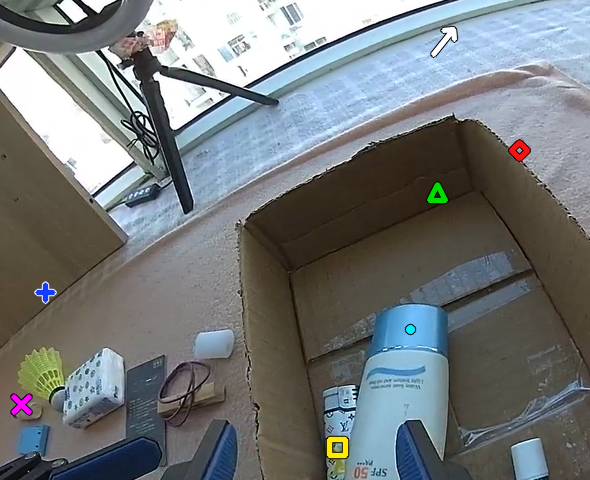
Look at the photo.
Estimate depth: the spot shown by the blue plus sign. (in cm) about 51.9 centimeters
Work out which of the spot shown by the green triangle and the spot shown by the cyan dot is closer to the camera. the spot shown by the cyan dot
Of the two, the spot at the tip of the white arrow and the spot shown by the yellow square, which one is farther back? the spot at the tip of the white arrow
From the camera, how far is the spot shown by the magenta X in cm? about 38.2 centimeters
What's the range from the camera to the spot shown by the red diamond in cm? about 27.2 centimeters
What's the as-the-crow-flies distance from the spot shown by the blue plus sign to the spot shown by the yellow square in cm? about 52.8 centimeters
